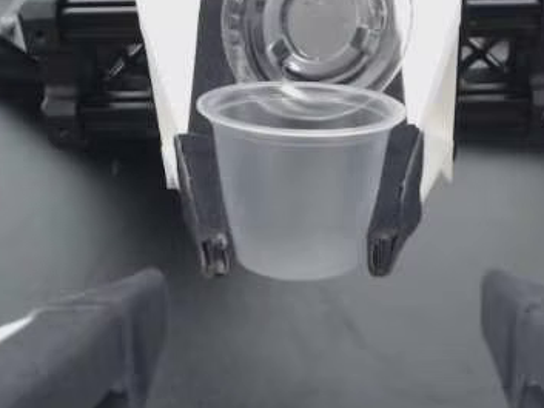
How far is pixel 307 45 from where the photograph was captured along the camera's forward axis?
215mm

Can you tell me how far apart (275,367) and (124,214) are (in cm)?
12.3

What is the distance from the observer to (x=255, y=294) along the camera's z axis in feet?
1.404

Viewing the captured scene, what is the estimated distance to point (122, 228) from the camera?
0.462 m

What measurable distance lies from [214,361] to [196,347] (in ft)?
0.035

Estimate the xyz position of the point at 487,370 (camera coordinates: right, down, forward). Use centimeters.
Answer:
(8.8, 6.8, 39.6)

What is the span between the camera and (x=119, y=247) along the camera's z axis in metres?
0.450

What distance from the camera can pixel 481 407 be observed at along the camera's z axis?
37.9 centimetres

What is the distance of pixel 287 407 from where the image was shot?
0.372 m

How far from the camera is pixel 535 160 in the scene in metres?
0.547

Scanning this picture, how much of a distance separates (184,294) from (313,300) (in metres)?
0.056

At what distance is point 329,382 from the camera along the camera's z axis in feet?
1.262

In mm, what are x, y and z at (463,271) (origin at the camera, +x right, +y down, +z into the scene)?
(89, 32, 454)

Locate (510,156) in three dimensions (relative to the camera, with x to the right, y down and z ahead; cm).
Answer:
(13.4, -2.7, 54.8)

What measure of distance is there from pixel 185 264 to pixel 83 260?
4.4 cm

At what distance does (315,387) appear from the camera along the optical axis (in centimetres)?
38.2

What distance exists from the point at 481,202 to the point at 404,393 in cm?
15.6

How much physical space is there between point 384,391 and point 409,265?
0.087 metres
